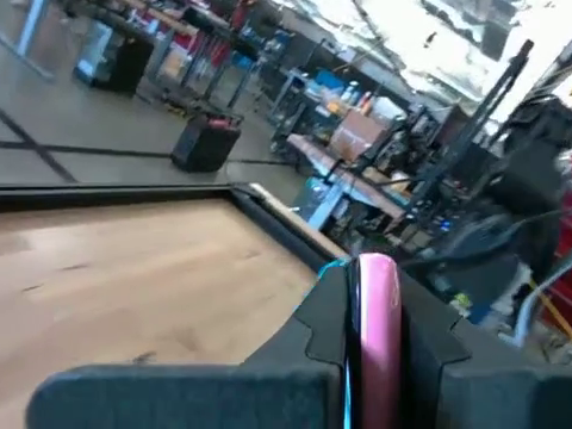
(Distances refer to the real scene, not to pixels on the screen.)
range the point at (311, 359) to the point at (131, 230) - 45.6cm.
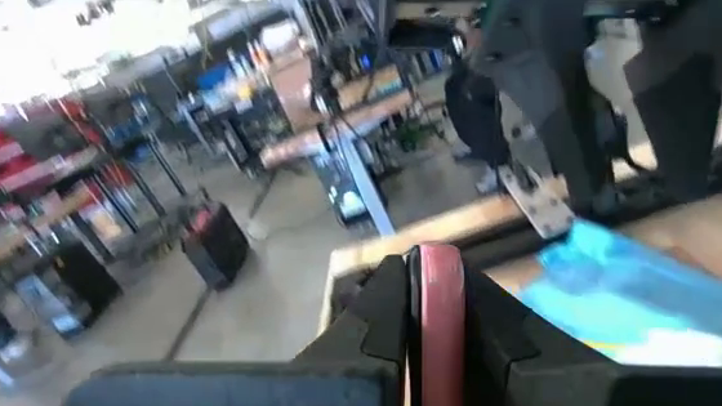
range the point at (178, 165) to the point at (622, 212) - 481.0cm.
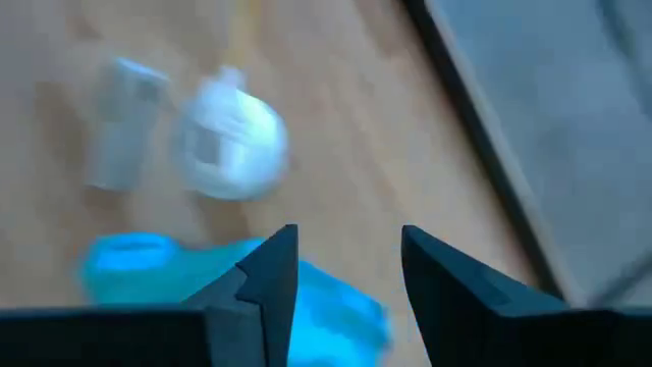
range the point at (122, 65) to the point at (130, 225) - 16.2cm.
